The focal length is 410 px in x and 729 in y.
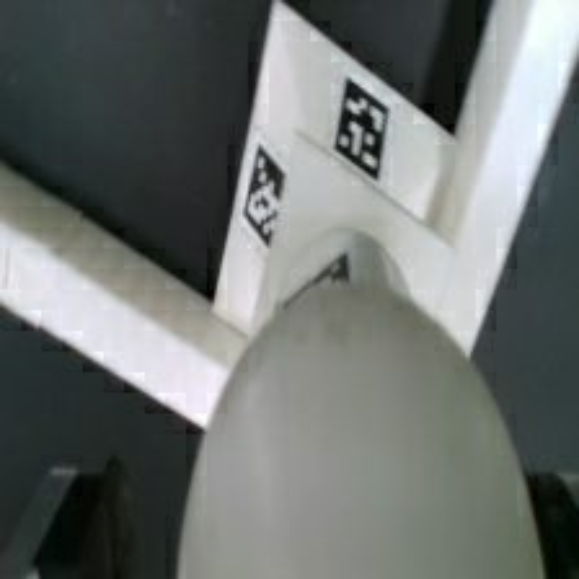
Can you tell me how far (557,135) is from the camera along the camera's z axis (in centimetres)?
18.5

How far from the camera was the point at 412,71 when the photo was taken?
18.0cm

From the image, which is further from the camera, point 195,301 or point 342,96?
point 195,301

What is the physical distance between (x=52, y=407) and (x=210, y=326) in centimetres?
9.7

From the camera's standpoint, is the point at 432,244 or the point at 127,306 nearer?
the point at 432,244

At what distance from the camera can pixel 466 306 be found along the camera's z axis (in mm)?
171

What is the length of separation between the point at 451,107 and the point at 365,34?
0.043m

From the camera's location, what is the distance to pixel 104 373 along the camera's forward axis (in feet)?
0.701

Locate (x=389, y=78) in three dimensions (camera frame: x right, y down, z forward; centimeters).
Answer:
(4.2, -5.1, 18.0)

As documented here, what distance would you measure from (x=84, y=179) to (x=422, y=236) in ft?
0.503

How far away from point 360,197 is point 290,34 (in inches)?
2.48

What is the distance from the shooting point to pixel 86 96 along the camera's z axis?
18.4cm

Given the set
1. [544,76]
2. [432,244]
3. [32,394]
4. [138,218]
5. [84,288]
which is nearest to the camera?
[432,244]

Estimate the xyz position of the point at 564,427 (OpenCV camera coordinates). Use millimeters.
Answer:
(145, 43, 218)

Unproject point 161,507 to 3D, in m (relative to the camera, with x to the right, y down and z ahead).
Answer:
(-0.075, 0.071, 0.232)

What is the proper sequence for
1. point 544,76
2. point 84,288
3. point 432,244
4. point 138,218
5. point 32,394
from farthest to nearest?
point 32,394 → point 138,218 → point 84,288 → point 544,76 → point 432,244

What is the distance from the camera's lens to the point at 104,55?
0.180 metres

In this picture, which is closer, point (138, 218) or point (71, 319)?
point (71, 319)

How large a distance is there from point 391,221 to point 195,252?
0.106 metres

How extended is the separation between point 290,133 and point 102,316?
91 millimetres

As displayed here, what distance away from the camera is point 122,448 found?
22.3cm

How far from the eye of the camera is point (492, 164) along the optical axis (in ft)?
0.519

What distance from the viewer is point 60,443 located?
0.733 ft
